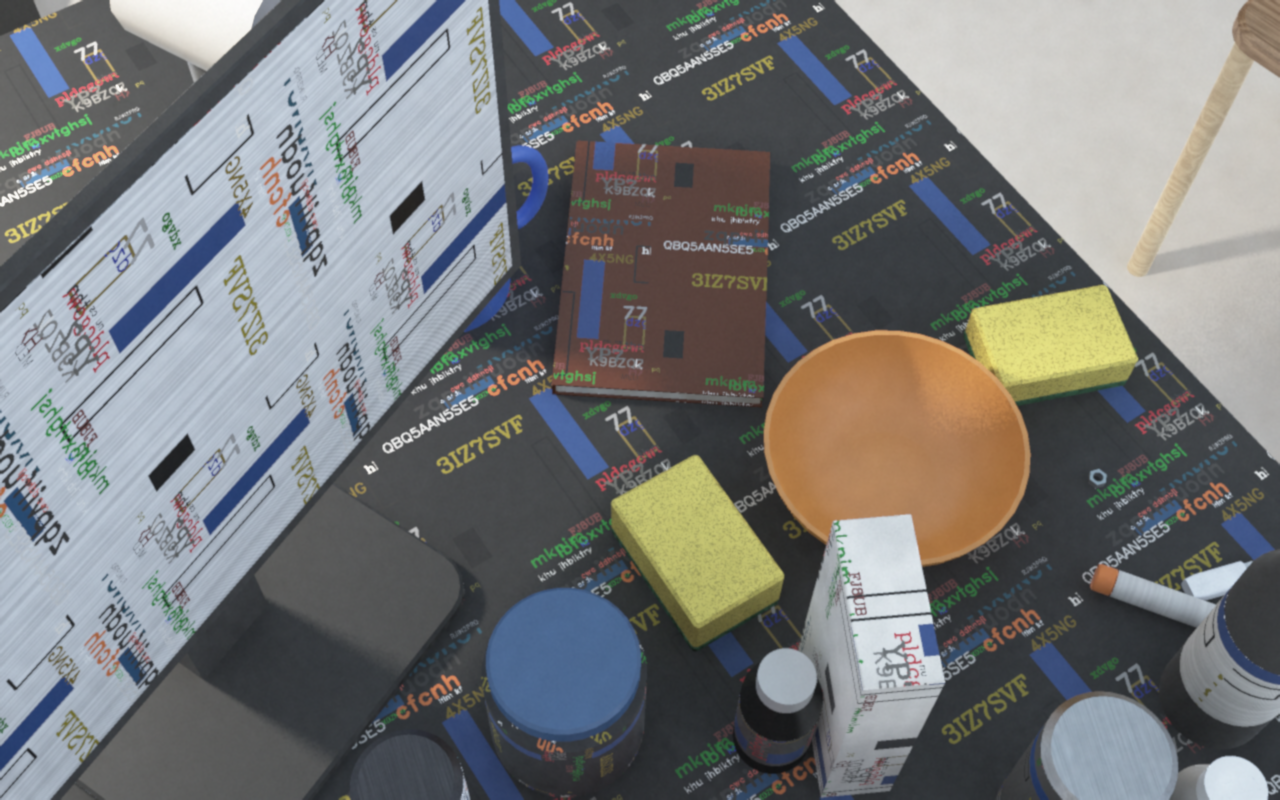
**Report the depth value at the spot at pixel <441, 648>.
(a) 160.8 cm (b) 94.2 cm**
b

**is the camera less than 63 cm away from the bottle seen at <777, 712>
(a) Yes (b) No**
b

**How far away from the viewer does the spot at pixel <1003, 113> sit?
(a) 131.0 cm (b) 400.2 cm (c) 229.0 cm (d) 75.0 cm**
c

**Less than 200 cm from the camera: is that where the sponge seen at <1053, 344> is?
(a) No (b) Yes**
b

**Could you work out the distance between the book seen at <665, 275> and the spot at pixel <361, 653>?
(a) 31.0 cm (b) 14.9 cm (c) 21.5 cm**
a

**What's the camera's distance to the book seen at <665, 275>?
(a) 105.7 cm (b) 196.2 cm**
a

